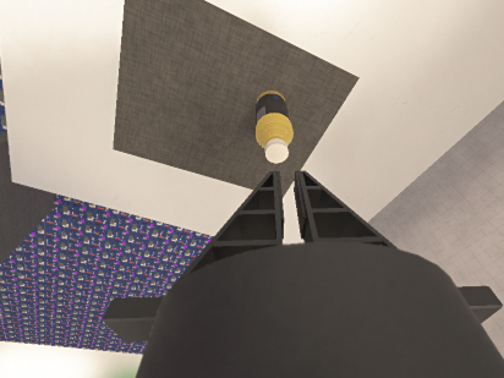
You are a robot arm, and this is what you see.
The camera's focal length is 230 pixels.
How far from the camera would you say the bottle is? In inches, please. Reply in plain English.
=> Somewhere near 12.4 inches.
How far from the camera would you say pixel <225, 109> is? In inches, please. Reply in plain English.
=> Somewhere near 17.0 inches.
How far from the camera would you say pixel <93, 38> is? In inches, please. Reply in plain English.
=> Somewhere near 14.0 inches.
